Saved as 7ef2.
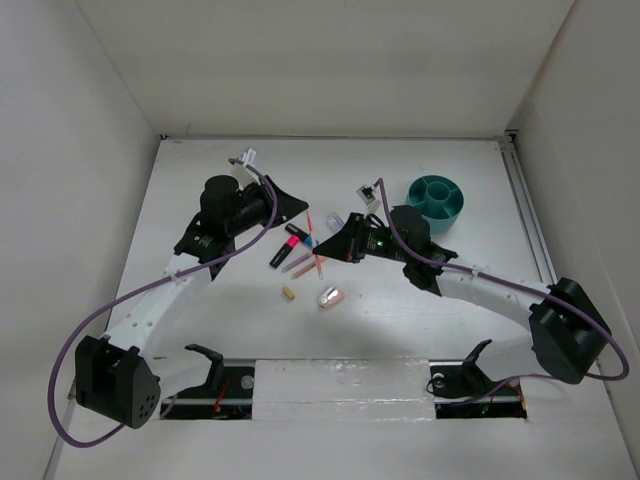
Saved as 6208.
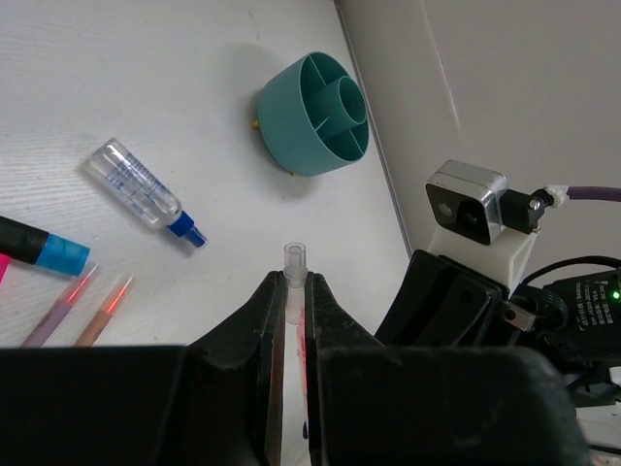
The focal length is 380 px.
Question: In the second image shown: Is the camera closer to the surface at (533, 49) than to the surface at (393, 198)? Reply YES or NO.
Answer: YES

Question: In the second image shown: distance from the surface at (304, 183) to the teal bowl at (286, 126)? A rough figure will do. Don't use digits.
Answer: one hundred seventeen millimetres

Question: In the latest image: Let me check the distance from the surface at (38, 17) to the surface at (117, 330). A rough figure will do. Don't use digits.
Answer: two hundred eighty millimetres

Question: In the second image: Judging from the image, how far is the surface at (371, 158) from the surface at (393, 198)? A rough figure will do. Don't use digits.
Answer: ninety-nine millimetres

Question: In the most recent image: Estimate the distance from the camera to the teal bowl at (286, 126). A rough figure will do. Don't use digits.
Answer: four hundred sixty-two millimetres

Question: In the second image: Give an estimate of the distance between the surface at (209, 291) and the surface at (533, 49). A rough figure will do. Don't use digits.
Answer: six hundred thirty-five millimetres

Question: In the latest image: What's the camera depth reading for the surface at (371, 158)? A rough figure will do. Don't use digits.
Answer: seven hundred thirty-eight millimetres

